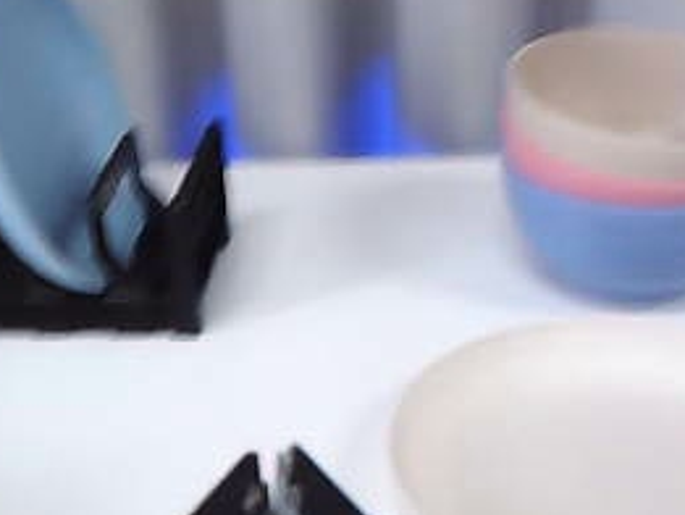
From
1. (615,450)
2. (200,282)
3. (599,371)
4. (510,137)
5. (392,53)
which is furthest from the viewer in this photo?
(392,53)

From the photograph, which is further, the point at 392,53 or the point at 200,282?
the point at 392,53

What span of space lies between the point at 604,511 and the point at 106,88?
0.392 metres

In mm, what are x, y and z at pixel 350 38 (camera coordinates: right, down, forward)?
(5, -155, 833)

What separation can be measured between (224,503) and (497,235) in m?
0.631

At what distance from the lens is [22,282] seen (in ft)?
2.163

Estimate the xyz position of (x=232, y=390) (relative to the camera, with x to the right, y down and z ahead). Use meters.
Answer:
(-0.056, 0.067, 0.595)

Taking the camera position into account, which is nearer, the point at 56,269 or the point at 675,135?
the point at 56,269

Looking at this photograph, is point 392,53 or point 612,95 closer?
point 612,95

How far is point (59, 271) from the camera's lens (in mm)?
604

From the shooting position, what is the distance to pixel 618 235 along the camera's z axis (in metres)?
0.597

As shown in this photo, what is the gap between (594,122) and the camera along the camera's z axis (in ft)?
2.217

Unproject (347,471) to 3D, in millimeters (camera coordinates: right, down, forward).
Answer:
(2, 97, 534)

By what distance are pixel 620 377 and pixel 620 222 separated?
7.6cm

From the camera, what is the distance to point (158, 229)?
684 millimetres

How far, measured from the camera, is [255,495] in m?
0.116

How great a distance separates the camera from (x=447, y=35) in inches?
31.98

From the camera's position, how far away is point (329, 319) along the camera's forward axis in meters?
0.652

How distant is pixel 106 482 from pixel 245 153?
38.0cm

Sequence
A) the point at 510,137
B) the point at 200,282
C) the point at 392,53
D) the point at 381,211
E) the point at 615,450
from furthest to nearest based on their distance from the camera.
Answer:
the point at 392,53 → the point at 381,211 → the point at 200,282 → the point at 510,137 → the point at 615,450

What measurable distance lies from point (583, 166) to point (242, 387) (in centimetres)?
20.1

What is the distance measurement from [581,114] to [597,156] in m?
0.099

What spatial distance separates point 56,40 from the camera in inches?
26.91
